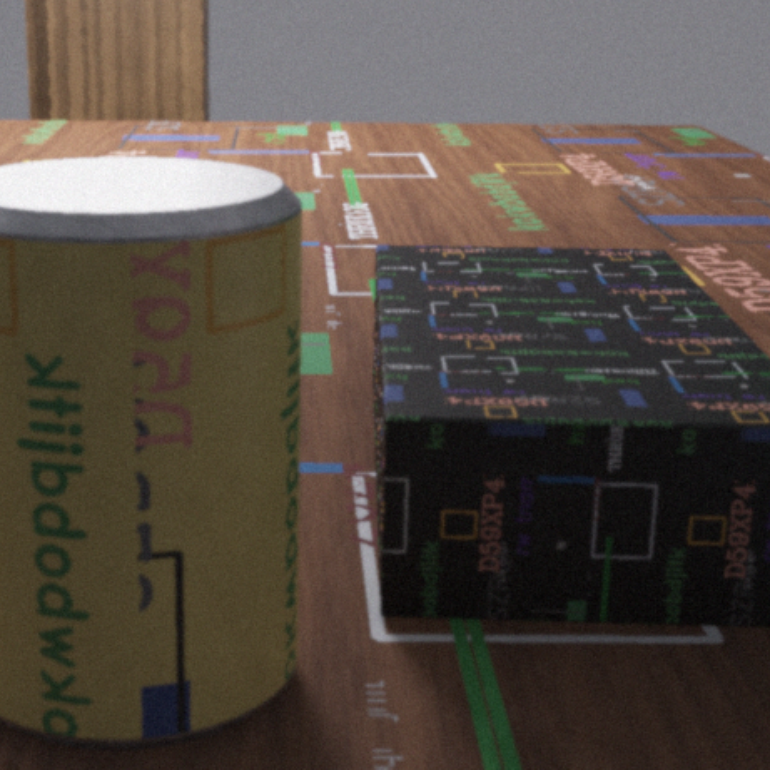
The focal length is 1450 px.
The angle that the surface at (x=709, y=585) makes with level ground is 90 degrees.
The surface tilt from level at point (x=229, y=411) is 90 degrees.
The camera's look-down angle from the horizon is 17 degrees.
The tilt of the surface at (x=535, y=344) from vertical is 90 degrees.
